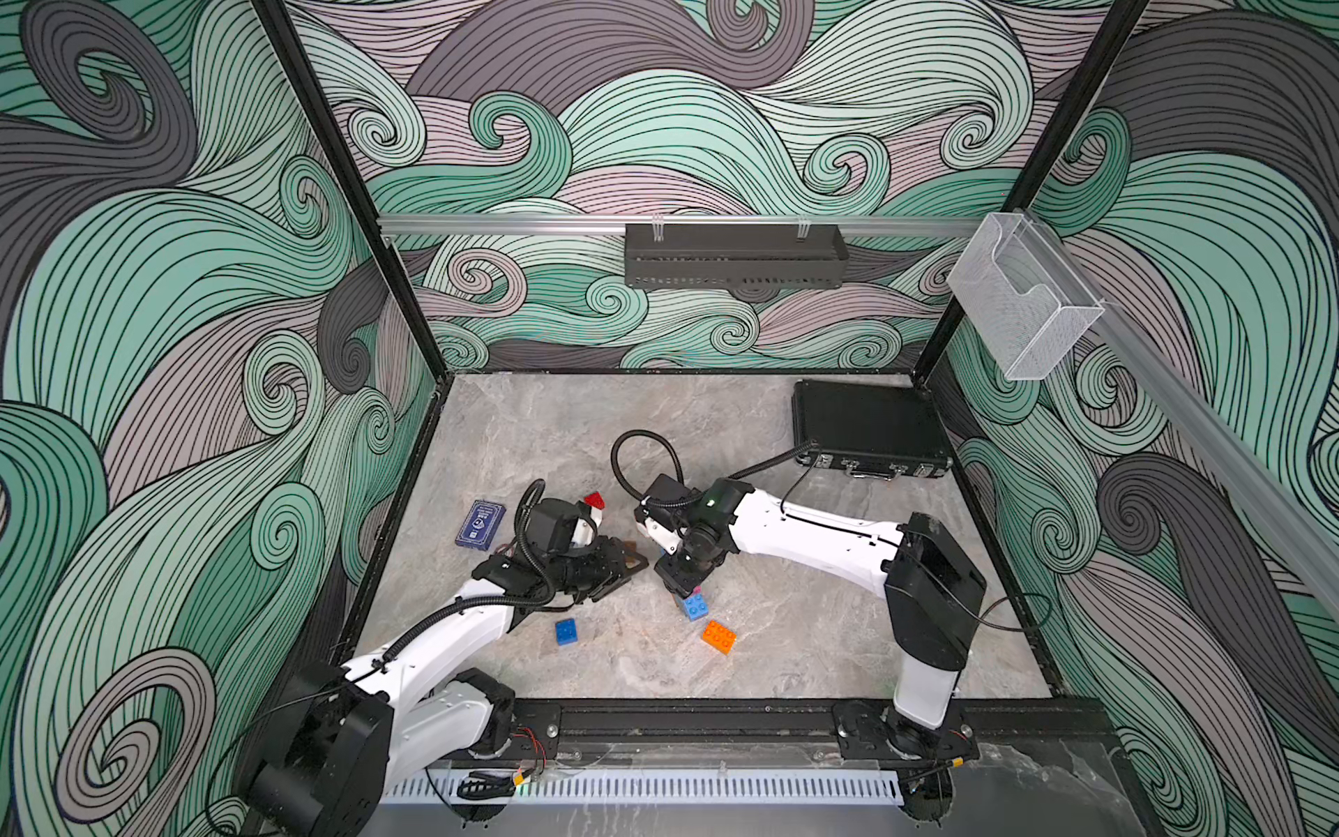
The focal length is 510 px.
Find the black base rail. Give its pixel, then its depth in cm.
(611, 727), 77.1 cm
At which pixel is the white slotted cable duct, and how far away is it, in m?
(812, 783), 0.715 m
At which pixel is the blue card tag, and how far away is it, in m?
(478, 529), 0.945 m
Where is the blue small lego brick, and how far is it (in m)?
(567, 633), 0.835 m
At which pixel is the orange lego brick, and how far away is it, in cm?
(715, 634), 83.2 cm
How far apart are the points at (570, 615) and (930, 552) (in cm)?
58.7
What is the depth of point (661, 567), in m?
0.740
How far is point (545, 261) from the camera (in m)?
1.066
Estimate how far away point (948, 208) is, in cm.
97.0
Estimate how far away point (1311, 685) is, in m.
0.532
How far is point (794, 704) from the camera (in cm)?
78.9
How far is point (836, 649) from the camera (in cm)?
83.3
